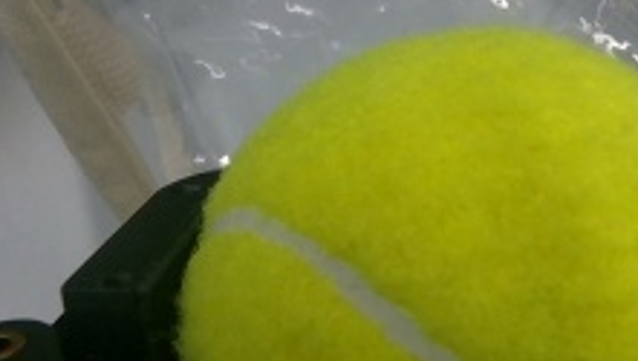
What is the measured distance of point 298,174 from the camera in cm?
6.6

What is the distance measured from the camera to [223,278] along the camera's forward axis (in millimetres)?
67

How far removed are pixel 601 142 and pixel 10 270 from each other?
11.88 inches

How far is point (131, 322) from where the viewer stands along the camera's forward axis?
0.242 ft

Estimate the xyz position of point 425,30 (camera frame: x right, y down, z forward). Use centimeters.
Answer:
(5.5, -7.6, 32.0)

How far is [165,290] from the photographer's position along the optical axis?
7.8cm

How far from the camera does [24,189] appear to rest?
0.326 meters

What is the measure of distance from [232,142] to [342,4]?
0.097 metres

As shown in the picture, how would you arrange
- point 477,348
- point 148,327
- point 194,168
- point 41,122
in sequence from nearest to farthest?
1. point 477,348
2. point 148,327
3. point 194,168
4. point 41,122

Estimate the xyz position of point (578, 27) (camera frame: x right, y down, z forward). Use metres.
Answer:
(0.129, -0.076, 0.301)

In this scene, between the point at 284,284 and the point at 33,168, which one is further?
the point at 33,168

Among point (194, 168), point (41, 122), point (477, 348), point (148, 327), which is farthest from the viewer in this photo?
point (41, 122)

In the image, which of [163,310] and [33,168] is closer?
[163,310]

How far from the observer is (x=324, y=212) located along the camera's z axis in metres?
0.062

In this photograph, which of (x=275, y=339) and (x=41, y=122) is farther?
(x=41, y=122)

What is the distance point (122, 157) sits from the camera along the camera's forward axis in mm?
132

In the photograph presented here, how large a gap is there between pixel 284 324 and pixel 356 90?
0.027 meters

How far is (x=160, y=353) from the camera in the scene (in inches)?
3.01

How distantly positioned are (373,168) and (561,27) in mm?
278

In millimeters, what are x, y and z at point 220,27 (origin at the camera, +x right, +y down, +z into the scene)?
(-51, -81, 352)

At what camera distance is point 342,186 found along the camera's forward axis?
0.062 metres
